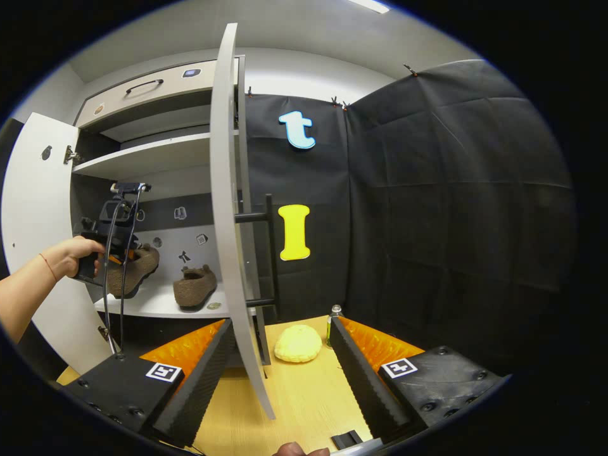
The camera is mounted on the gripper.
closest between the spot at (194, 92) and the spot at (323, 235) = the spot at (194, 92)
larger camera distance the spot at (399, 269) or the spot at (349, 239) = the spot at (349, 239)
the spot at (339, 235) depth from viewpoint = 118.3 centimetres
